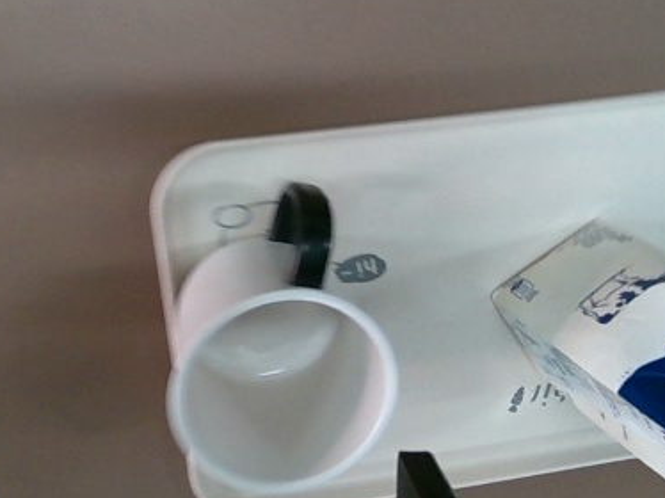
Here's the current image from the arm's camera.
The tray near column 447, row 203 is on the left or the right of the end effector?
Right
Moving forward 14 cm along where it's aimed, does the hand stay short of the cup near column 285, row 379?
Yes
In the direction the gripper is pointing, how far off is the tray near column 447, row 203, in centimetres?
20.5 cm
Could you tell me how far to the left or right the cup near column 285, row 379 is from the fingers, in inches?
Right by 1.3 in
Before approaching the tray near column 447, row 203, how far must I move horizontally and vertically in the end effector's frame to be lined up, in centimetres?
Right by 11.8 cm, up by 4.8 cm
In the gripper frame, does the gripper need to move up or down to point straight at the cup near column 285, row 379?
Down
